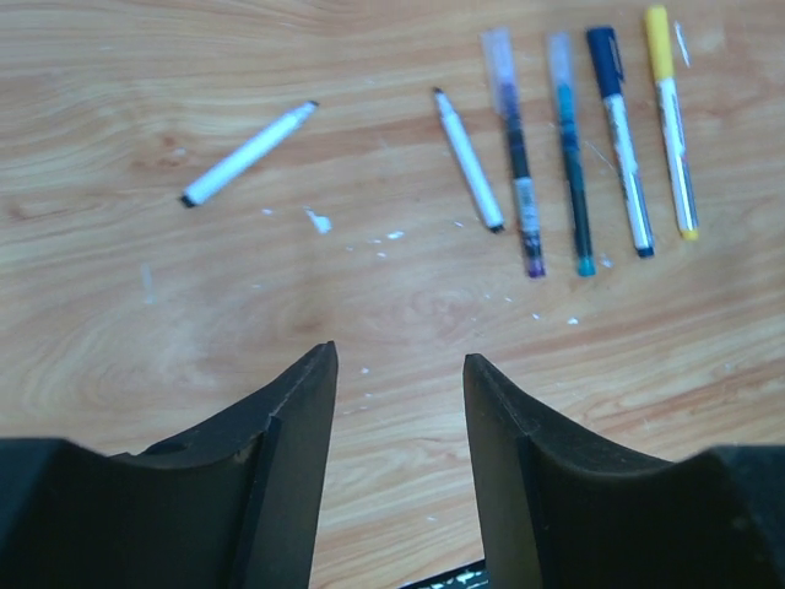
For the fingers to line up with the teal pen near (x=559, y=48), the hand should shift 89 mm right.
With respect to the fingers, the yellow-capped pen near (x=658, y=30) is located on the right.
Along the gripper's pointing direction, the teal pen near (x=559, y=48) lies ahead of the fingertips by 209 mm.
Laterally, the navy cap near (x=601, y=37) lies away from the gripper tips by 113 mm right.
The horizontal offset in the image from the tool tip to the white pen near (x=265, y=140) is 71 mm left.
The fingertips would come level with the yellow-capped pen near (x=658, y=30) after a forward move of 226 mm.
